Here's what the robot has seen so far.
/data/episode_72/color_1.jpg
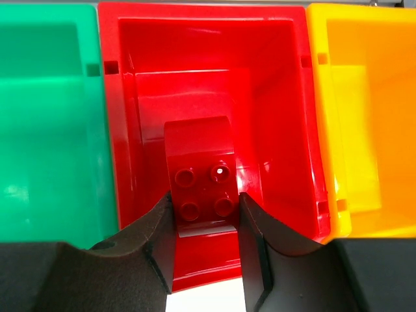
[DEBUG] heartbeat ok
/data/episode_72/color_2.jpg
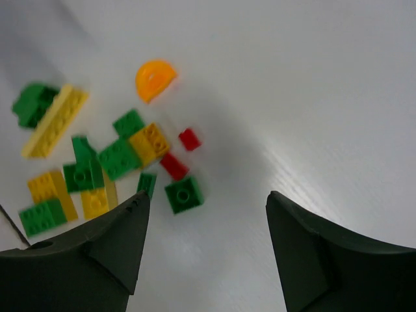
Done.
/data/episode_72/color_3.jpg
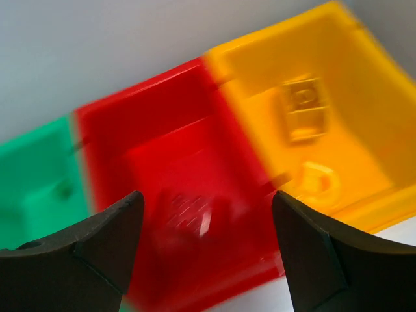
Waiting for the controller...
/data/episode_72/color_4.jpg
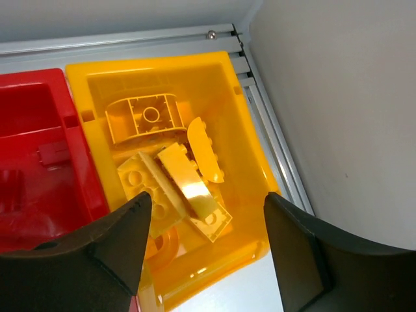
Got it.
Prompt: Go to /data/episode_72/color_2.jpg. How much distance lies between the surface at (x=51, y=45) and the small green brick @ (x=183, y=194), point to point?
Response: Around 242 millimeters, point to point.

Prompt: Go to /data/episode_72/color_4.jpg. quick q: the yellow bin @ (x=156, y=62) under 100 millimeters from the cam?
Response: no

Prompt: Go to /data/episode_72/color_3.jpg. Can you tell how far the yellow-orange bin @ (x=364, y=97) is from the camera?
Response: 216 millimeters or so.

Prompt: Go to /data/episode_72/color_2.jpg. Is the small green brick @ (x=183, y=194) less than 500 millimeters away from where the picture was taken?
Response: yes

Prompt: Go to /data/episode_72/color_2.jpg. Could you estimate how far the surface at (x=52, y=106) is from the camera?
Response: 272 millimeters, roughly.

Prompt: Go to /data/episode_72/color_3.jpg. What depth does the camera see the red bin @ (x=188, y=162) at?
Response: About 258 millimeters from the camera.

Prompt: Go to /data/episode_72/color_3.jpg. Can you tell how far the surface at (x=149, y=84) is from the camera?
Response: Around 206 millimeters.

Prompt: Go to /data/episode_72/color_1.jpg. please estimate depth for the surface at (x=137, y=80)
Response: 203 millimeters.

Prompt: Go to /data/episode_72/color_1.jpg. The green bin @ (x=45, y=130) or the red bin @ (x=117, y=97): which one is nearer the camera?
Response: I'd say the red bin.

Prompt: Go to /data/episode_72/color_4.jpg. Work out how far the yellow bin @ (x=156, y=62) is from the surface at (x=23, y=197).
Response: Estimated: 148 millimeters.

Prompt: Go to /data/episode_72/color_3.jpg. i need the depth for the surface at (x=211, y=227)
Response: Approximately 201 millimeters.

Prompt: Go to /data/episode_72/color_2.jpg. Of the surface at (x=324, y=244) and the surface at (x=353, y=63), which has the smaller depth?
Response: The nearer one is the surface at (x=324, y=244).

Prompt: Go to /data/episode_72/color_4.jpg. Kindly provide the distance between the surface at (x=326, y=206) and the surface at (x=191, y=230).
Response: It comes to 195 millimeters.

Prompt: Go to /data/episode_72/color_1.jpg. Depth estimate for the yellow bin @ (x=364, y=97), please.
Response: 247 millimeters or so.

